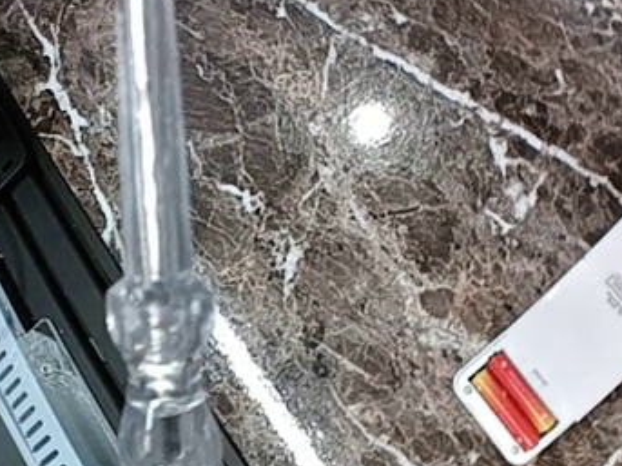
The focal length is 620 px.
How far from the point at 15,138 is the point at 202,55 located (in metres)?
0.142

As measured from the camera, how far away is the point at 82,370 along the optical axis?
0.346m

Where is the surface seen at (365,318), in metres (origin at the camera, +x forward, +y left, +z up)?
(0.310, -0.028, -0.042)

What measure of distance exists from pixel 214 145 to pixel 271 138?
0.034m

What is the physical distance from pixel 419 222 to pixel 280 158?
0.084 metres

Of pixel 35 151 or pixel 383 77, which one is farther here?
pixel 35 151

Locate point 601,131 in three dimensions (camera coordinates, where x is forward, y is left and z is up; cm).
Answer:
(29.8, -15.1, 5.4)

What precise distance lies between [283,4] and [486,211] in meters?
0.172

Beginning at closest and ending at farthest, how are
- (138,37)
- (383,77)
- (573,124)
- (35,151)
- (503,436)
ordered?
(138,37)
(503,436)
(573,124)
(383,77)
(35,151)

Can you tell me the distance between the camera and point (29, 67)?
409 millimetres

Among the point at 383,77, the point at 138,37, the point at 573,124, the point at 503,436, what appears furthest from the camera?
the point at 383,77

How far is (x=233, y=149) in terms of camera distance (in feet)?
1.149

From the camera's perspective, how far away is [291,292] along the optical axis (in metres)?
0.323

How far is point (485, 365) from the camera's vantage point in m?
0.280

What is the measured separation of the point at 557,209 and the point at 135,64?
10.76 inches

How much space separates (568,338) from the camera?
26.7 centimetres

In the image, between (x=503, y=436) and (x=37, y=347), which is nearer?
(x=503, y=436)

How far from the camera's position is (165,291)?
6.8 centimetres

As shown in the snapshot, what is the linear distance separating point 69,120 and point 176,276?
359mm

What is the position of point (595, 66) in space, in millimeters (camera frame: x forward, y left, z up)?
(305, -154, 90)

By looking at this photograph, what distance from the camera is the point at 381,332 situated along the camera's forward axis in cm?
30.7

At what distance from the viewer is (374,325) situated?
309 mm

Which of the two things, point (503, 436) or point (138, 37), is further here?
point (503, 436)
